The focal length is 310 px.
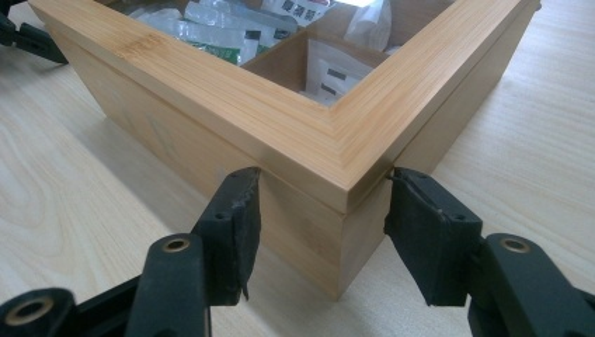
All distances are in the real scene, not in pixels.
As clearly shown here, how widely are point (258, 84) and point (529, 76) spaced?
0.258m

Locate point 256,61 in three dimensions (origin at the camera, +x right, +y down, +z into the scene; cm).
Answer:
(-1.9, -5.0, 14.2)

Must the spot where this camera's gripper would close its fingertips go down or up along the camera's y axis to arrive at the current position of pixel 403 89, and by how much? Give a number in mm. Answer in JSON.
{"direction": "up", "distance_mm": 29}

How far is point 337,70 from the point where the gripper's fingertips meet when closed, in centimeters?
7.0

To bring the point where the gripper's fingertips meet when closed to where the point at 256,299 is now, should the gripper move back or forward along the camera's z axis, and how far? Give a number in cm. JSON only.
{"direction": "forward", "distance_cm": 3.5}

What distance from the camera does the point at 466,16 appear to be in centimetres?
11.9

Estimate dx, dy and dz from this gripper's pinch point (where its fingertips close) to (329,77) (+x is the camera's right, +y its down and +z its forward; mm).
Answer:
(8, -54, 47)

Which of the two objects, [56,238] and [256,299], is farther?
[56,238]

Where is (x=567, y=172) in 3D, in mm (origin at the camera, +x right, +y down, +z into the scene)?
(164, 2, 183)

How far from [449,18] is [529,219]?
0.391ft

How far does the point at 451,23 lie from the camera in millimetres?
115

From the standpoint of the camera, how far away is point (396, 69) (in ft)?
0.304

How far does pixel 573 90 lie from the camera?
0.761ft

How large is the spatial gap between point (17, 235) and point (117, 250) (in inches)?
2.63

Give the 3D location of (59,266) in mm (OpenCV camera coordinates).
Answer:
(-130, 54, 166)

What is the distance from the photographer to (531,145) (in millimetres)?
198

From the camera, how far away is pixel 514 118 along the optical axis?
0.708 feet

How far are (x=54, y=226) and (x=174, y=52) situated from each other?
0.146 meters

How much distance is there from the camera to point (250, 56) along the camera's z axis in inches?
5.87

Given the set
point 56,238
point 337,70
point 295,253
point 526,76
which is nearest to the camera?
point 295,253

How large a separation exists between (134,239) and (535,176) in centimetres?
24.0

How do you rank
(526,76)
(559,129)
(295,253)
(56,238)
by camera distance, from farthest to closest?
(526,76) > (559,129) > (56,238) > (295,253)

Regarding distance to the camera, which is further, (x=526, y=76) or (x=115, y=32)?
(x=526, y=76)

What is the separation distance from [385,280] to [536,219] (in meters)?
0.093

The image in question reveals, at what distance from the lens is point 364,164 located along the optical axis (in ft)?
0.237

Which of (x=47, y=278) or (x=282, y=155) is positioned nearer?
(x=282, y=155)

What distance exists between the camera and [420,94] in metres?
0.086
